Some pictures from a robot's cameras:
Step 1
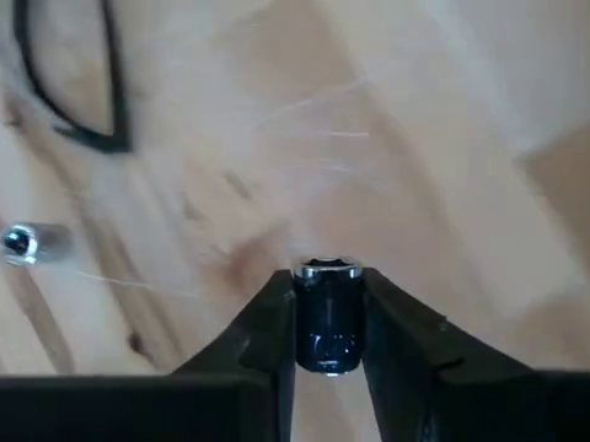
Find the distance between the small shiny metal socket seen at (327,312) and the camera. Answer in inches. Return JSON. {"answer_in": 3.7}
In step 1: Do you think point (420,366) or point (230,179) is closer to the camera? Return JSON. {"answer": "point (420,366)"}
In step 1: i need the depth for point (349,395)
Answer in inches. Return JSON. {"answer_in": 6.1}
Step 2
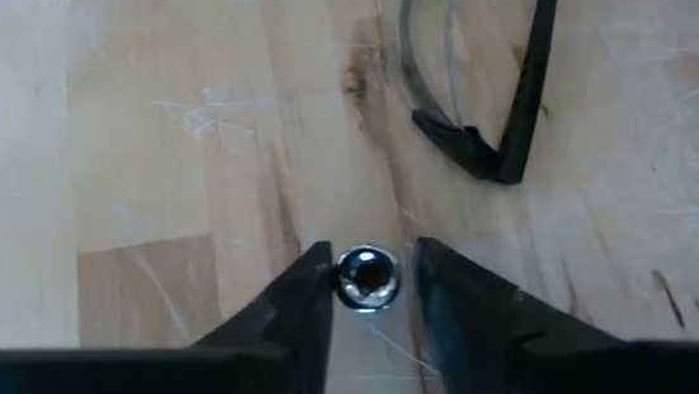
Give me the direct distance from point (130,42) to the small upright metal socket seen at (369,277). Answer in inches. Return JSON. {"answer_in": 4.3}
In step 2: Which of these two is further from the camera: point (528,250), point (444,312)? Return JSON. {"answer": "point (528,250)"}
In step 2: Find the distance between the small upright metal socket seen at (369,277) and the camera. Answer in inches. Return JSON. {"answer_in": 3.7}
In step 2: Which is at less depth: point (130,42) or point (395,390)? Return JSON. {"answer": "point (395,390)"}
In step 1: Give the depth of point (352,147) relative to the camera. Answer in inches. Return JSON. {"answer_in": 6.3}
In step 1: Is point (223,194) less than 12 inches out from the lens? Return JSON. {"answer": true}
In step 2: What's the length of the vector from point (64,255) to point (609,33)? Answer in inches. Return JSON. {"answer_in": 6.8}
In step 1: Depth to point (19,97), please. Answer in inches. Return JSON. {"answer_in": 6.4}
